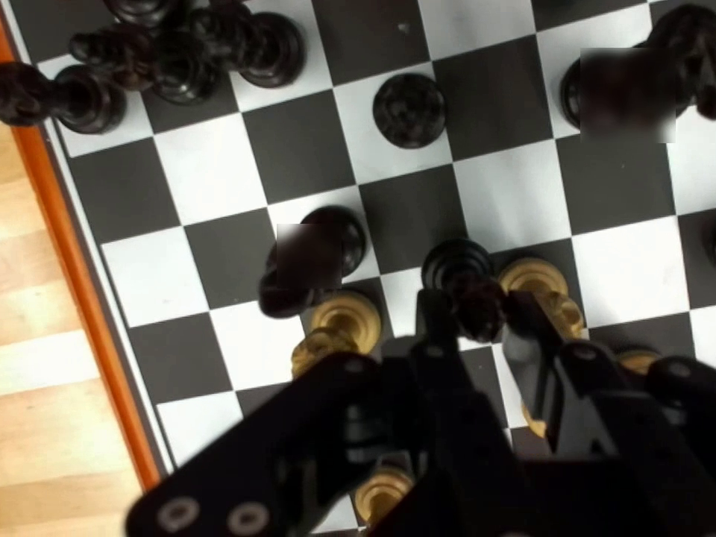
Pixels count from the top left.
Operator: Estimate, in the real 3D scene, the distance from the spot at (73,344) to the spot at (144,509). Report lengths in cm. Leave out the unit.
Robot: 23.2
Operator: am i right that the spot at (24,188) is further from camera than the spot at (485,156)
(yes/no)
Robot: yes
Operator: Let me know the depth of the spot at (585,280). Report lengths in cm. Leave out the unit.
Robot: 22.1
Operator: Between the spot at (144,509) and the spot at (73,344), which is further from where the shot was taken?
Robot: spot at (73,344)
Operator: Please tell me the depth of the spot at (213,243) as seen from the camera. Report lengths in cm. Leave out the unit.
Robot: 24.1
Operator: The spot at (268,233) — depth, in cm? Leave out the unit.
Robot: 23.6
